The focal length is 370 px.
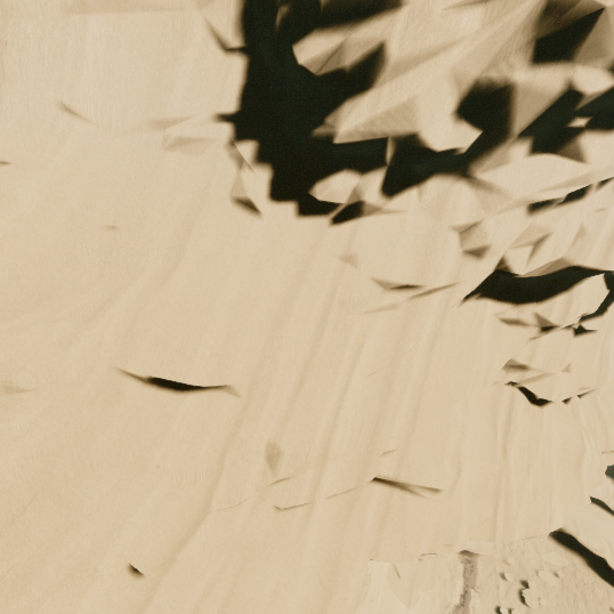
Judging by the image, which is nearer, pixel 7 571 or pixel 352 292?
pixel 7 571

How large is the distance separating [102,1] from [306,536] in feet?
34.0

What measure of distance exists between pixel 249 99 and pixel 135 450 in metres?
6.89

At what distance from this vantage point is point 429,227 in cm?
731

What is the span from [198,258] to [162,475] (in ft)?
13.2

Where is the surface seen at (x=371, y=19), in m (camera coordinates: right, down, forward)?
(1.00, -4.51, 5.60)

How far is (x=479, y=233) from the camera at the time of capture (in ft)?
24.1

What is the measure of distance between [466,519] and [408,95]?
28.6 ft

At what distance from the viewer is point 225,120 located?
7275mm

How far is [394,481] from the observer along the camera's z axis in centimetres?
802

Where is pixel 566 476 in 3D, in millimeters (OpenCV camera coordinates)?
(7639, 4980, 11380)

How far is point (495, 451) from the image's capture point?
31.8ft

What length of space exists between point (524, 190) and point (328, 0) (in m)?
4.83

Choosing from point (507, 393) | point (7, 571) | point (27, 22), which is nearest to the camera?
point (7, 571)

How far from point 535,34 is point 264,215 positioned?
5.23 metres

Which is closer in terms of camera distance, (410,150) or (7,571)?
(7,571)

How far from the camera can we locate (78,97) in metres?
6.34

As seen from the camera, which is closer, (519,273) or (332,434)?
(332,434)

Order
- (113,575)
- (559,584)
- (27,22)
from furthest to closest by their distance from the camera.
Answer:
(559,584)
(27,22)
(113,575)

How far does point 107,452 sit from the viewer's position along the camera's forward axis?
20.2 ft

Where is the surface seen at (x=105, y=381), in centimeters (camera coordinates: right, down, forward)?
(-359, 132, 639)

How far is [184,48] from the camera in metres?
6.71

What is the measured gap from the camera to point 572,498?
36.4 ft
